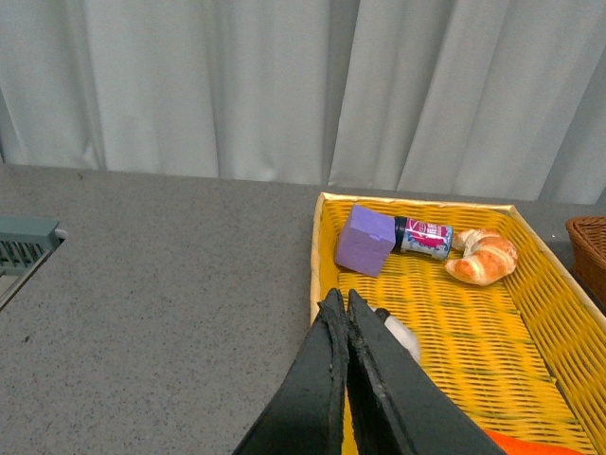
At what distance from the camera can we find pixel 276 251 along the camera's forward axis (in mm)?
527

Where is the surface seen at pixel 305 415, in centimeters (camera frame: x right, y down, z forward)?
(0.0, 2.9, 6.0)

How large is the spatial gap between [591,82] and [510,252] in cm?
35.1

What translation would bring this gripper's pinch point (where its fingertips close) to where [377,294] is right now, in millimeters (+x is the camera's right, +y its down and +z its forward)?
(82, 56, 363)

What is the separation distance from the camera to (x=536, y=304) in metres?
0.437

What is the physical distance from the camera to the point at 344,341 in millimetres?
80

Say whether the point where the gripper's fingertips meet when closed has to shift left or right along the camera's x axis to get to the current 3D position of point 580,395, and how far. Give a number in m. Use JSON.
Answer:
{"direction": "right", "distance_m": 0.253}

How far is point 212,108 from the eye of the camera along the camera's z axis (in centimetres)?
61.7

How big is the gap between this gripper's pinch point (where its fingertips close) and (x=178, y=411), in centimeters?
30.0

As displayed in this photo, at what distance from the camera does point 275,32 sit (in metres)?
0.545

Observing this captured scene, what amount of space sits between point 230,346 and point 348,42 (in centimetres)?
45.9

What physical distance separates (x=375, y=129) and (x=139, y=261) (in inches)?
16.13

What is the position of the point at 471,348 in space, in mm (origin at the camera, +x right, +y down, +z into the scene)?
(183, 124, 408)

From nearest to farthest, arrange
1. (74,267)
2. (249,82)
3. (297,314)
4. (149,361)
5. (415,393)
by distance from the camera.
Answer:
(415,393), (149,361), (297,314), (74,267), (249,82)

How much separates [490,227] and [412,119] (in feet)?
0.694

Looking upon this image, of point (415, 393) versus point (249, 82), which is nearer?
point (415, 393)

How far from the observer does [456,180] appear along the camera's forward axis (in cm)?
68.7

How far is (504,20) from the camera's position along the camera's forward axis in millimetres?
532

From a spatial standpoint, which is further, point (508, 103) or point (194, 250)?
point (508, 103)

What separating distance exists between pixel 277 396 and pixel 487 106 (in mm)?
658

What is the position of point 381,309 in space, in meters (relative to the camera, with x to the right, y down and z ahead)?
(0.079, 0.076, 0.378)

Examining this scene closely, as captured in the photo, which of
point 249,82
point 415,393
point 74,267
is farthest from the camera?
point 249,82

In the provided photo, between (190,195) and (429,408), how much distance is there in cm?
61.3

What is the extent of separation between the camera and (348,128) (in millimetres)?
608

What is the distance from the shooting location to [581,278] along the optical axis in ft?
1.660

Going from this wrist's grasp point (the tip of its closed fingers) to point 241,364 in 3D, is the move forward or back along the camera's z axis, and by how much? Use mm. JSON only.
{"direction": "forward", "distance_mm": 278}
